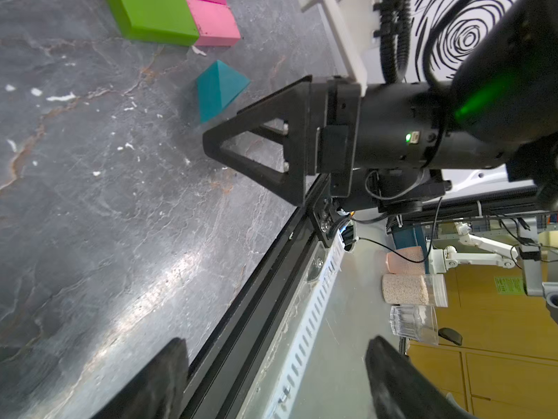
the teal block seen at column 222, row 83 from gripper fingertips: 187 millimetres
